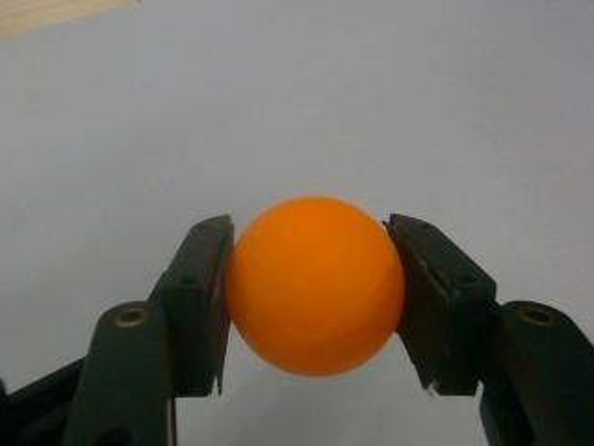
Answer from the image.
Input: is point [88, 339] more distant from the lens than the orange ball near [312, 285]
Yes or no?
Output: yes
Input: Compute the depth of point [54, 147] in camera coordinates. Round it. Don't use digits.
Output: twenty-one centimetres
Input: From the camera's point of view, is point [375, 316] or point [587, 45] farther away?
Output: point [587, 45]
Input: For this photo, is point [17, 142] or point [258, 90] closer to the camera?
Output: point [17, 142]
